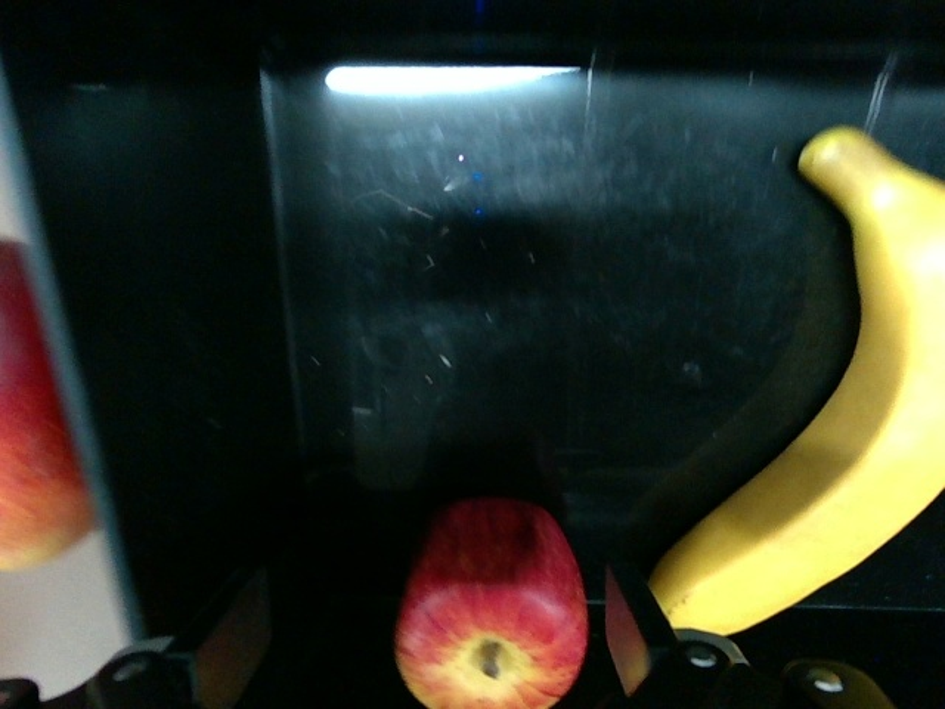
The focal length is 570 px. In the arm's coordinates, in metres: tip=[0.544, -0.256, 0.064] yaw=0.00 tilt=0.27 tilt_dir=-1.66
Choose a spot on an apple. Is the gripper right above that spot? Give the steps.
Apple: pixel (489, 622)
Where the gripper would land: (454, 457)
Gap right in the image ≈ 0.013 m
Gap up in the image ≈ -0.023 m
Image right, in the arm's axes = (cos(yaw), sin(yaw)) = (cos(0.00), sin(0.00)) = (1.000, 0.000)
Image up, in the arm's axes = (-sin(yaw), cos(yaw)) = (0.000, 1.000)
Move = gap right × image right + gap up × image up = 0.013 × (1.000, 0.000) + (-0.023) × (0.000, 1.000) = (0.013, -0.023) m
Goal = tip + move = (0.544, -0.256) + (0.013, -0.023) = (0.557, -0.279) m
Length of the move = √(0.013² + (-0.023)²) = 0.026 m
Lined up (within 0.02 m)? 0.026 ≥ 0.02, so no
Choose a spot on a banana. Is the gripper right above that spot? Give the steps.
Banana: pixel (827, 474)
Where the gripper would land: (454, 457)
Gap right in the image ≈ 0.131 m
Gap up in the image ≈ 0.007 m (measured parallel to the ground, though from here the point appears below the landing spot)
Image right, in the arm's axes = (cos(yaw), sin(yaw)) = (cos(0.00), sin(0.00)) = (1.000, 0.000)
Image up, in the arm's axes = (-sin(yaw), cos(yaw)) = (0.000, 1.000)
Move = gap right × image right + gap up × image up = 0.131 × (1.000, 0.000) + 0.007 × (0.000, 1.000) = (0.131, 0.007) m
Goal = tip + move = (0.544, -0.256) + (0.131, 0.007) = (0.675, -0.249) m
Length of the move = √(0.131² + 0.007²) = 0.131 m
Lined up (within 0.02 m)? 0.131 ≥ 0.02, so no
